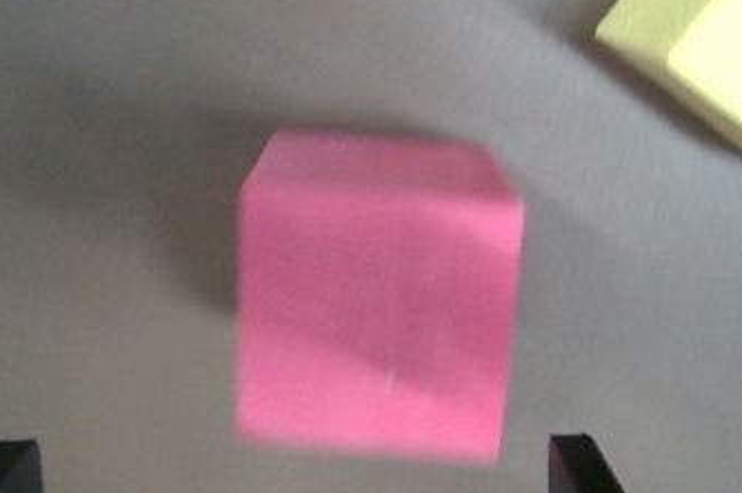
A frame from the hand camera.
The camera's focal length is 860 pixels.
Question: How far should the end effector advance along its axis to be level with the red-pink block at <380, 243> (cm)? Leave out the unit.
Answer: 2.4

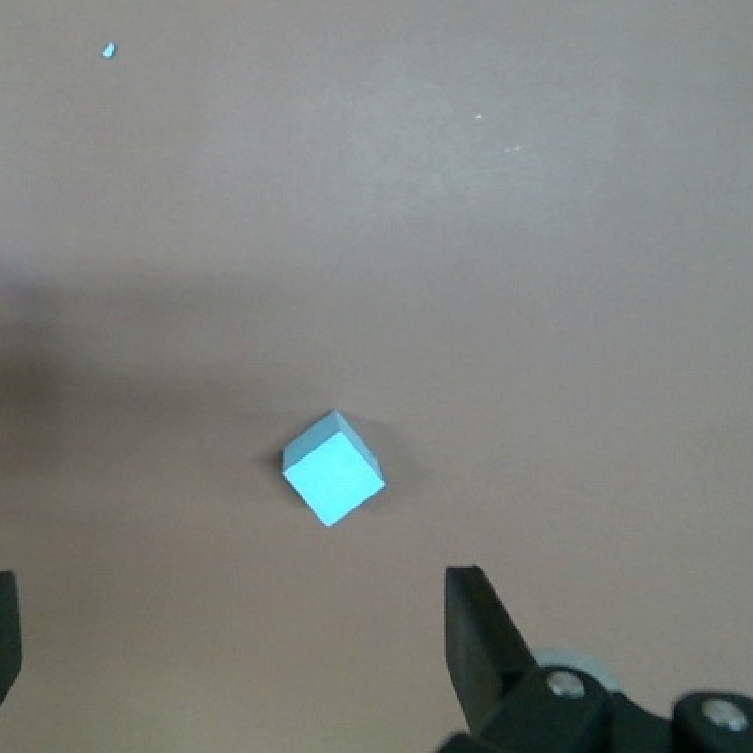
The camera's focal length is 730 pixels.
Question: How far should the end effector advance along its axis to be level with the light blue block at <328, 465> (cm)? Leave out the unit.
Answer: 40.1

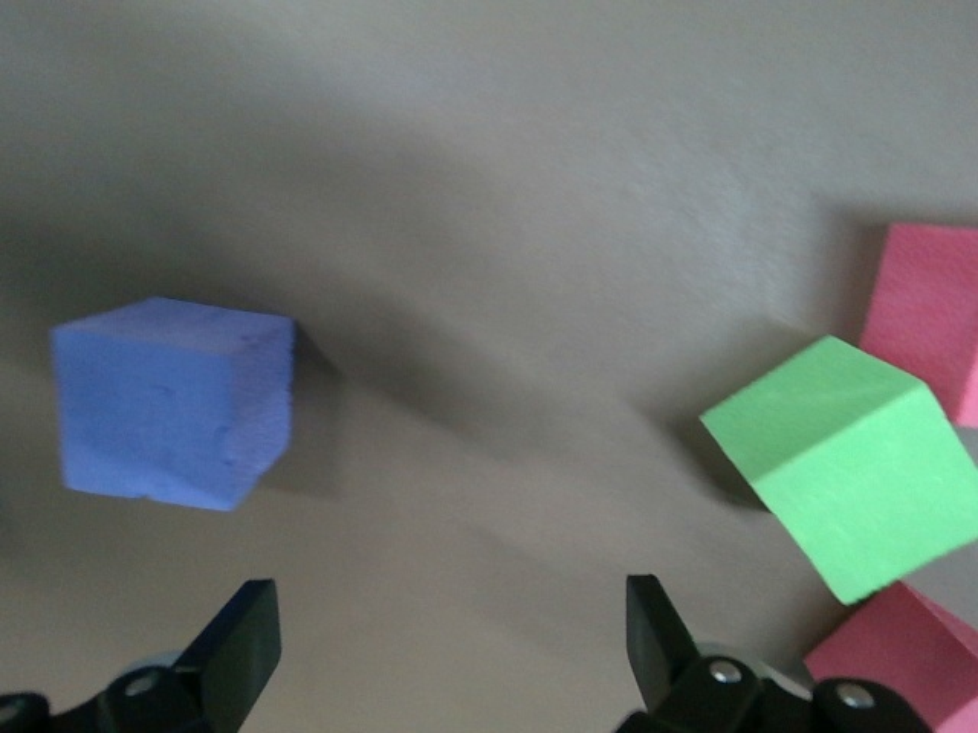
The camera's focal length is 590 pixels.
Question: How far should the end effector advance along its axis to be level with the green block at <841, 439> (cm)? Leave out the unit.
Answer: 2.5

